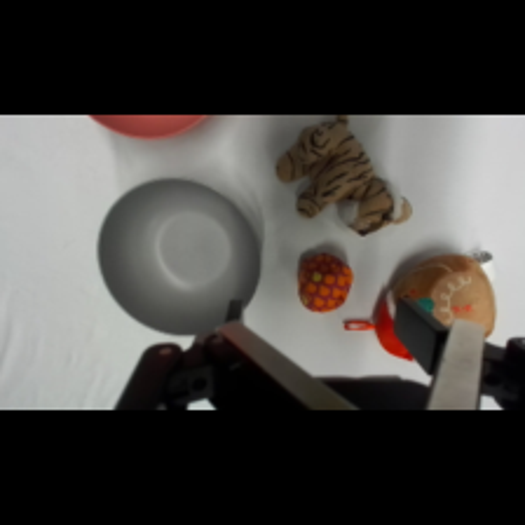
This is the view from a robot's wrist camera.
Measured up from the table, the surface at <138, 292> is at 1.3 inches.
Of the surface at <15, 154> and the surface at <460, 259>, the surface at <460, 259> is higher.
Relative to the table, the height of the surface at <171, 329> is 2.1 inches.
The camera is 13.8 inches above the table.
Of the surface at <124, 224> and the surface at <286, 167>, the surface at <124, 224> is higher.
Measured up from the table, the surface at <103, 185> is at 0.0 inches.
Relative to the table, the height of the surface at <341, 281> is 2.1 inches.
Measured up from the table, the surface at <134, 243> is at 0.8 inches.
